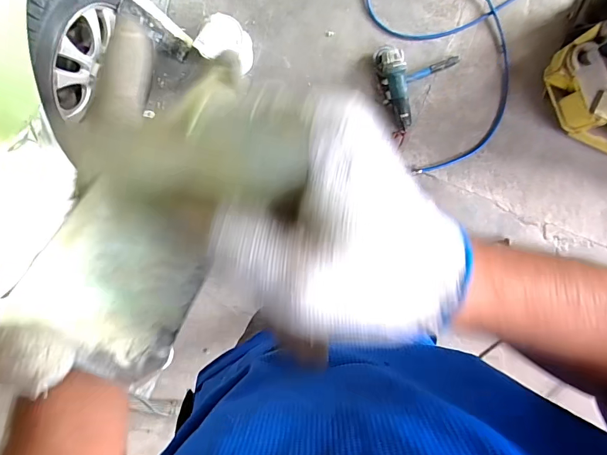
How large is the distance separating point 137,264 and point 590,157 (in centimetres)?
158.9

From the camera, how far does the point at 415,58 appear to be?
4.535 feet

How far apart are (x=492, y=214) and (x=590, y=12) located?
0.76 meters

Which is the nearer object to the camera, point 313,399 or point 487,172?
point 313,399

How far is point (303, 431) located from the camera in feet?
0.81

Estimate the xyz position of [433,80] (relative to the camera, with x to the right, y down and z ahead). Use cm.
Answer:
(45.3, -51.1, 135.1)

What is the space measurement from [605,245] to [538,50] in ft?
2.37

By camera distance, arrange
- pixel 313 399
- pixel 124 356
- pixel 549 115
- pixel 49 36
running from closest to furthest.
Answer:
pixel 124 356 < pixel 313 399 < pixel 49 36 < pixel 549 115

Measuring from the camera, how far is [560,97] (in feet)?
4.17

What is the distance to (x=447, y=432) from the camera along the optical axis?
22.2cm

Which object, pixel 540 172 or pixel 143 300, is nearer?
pixel 143 300

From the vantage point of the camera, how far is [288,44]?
1.41 metres

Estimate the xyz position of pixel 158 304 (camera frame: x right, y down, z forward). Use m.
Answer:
(-0.069, 0.037, 0.184)

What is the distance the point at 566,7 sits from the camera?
1392 millimetres

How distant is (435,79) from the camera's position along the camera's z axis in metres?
1.35

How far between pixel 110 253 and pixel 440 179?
1.31 m

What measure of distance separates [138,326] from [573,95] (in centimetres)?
148.0

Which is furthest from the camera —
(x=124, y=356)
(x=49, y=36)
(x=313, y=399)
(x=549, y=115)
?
(x=549, y=115)

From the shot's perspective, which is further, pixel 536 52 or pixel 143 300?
pixel 536 52

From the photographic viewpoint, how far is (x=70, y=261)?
0.15 metres

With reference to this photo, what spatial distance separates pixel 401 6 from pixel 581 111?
683 millimetres

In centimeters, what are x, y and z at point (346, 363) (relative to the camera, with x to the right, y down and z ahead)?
(3.6, 11.2, 32.0)

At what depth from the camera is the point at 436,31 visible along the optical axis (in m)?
1.38
